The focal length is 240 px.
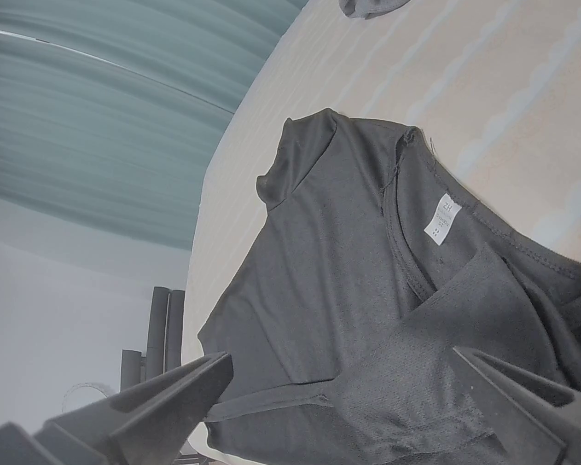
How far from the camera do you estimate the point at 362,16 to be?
32.2cm

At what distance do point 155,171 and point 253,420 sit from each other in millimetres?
2035

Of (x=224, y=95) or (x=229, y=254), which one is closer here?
(x=229, y=254)

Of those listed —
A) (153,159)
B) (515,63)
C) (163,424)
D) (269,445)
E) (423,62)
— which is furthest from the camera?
(153,159)

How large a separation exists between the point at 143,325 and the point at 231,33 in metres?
2.39

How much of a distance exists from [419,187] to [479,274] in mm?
82

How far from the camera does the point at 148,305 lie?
2.13 metres

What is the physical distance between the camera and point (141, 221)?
2230 millimetres

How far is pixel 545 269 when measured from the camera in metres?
0.08

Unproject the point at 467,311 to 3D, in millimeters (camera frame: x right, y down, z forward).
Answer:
(100, 46, 108)

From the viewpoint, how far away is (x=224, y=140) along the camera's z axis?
48.88 inches

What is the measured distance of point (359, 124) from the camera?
0.24 meters

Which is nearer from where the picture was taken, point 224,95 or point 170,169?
point 224,95

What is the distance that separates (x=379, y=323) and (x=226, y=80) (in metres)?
1.69

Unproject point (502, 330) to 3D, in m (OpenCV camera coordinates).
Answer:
(0.108, 0.052, 0.088)

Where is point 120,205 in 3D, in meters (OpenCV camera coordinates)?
(-1.596, -0.248, 2.029)

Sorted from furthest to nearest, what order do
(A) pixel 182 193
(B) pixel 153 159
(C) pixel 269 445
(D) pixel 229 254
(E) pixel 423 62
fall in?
(A) pixel 182 193 → (B) pixel 153 159 → (D) pixel 229 254 → (C) pixel 269 445 → (E) pixel 423 62

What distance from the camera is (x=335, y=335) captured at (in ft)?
0.67

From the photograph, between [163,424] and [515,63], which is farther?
[515,63]

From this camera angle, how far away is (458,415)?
0.09 metres

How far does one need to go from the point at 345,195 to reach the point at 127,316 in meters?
2.48

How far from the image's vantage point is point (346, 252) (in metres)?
0.22

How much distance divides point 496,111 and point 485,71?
0.05 metres
